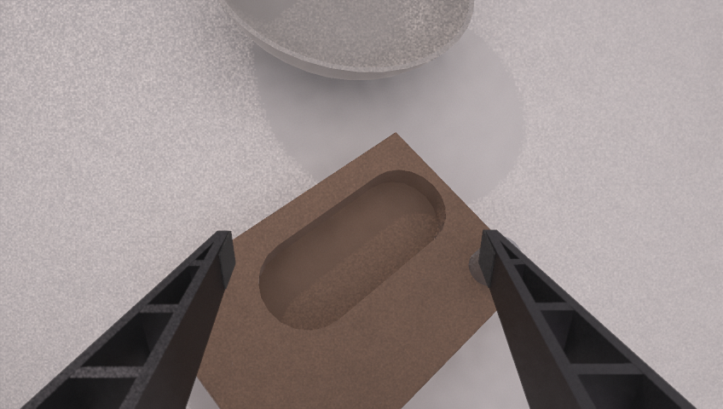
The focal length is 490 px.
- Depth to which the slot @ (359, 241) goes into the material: 0.5 inches
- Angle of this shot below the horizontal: 60 degrees
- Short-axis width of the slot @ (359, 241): 1.6 inches
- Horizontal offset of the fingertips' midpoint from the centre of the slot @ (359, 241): 0.9 inches
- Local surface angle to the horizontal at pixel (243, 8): 44 degrees
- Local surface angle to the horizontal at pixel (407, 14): 33 degrees
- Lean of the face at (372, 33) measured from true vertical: 90 degrees
